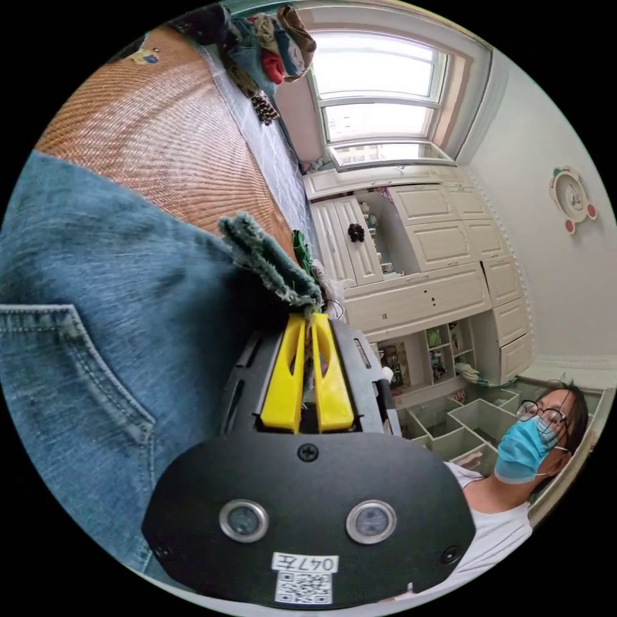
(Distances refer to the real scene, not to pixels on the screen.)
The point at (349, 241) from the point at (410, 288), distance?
106.9 cm.
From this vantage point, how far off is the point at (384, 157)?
236.9 cm.
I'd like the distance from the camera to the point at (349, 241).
245.4 cm.
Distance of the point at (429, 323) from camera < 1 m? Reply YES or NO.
NO.
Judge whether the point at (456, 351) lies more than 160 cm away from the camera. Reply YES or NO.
YES.
